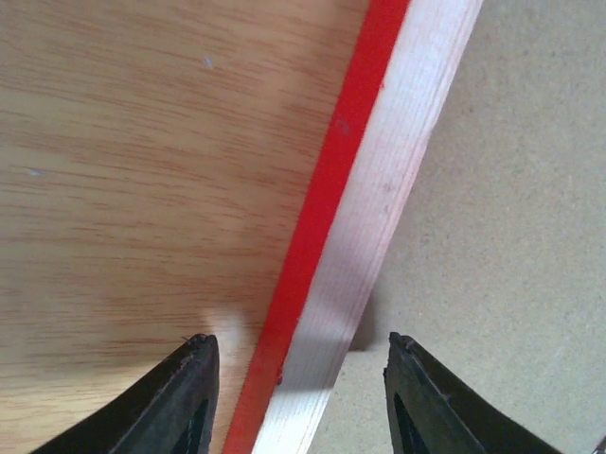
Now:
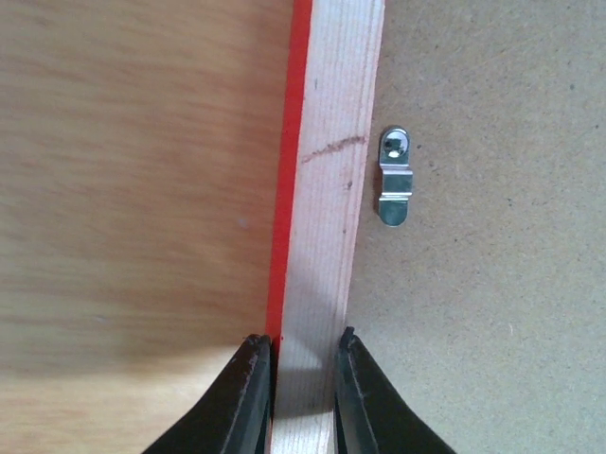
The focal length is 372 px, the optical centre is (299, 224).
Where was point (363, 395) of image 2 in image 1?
on the gripper
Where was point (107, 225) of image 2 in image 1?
[32, 45]
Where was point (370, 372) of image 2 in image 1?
on the gripper
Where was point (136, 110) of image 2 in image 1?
out of view
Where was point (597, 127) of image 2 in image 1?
out of view
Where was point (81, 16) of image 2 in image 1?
out of view
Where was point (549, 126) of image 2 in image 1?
out of view
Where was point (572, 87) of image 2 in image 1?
out of view
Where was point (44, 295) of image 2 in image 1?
out of view
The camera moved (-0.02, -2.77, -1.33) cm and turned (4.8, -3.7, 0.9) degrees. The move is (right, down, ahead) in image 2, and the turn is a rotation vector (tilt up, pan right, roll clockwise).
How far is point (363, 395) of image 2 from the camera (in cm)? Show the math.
Same point in image 1: it moves with the camera, so can't triangulate
Depth by eye ≈ 6.4 cm
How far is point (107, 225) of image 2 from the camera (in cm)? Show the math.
Same point in image 1: (32, 45)
Lens distortion: small
Corrected for the turn = (32, 45) rotated by (-4.8, 3.7, -0.9) degrees = (73, 92)
Parallax in y = 92 − 225 = -133 px
Pixels from centre = 92 − 224 = -132 px
Depth = (focal length × move down − pixels from centre × move ahead) ÷ parallax = (372 × (-2.77) − (-132) × (-1.33)) ÷ (-133) = (-1030.44 − 175.56) ÷ (-133) = -1206 ÷ (-133) = 9.1 cm
